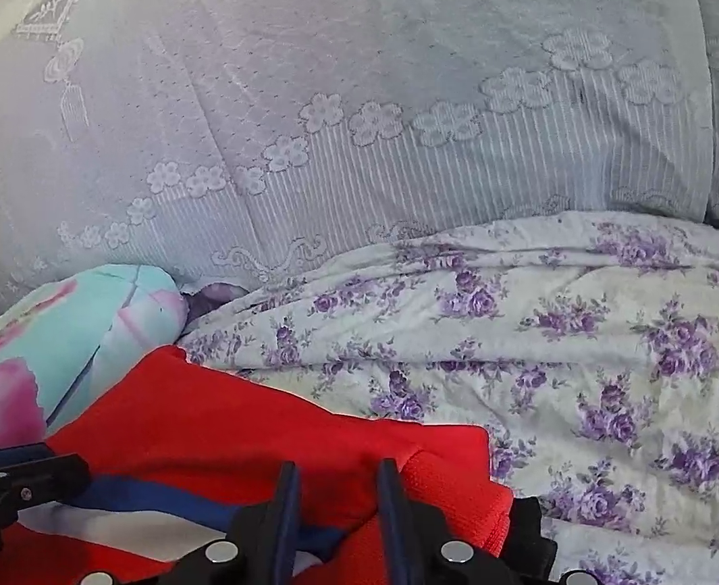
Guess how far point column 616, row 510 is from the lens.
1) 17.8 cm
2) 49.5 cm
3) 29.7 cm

1) 17.8 cm

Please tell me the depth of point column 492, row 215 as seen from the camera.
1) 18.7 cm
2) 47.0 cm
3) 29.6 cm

3) 29.6 cm

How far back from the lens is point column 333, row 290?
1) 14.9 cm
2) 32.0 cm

2) 32.0 cm

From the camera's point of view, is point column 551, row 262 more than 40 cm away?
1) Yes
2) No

2) No

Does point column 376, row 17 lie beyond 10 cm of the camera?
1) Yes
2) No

1) Yes

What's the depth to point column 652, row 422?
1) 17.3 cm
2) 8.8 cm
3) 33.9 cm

1) 17.3 cm

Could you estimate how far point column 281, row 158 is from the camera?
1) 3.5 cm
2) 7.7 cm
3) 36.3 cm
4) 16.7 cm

3) 36.3 cm

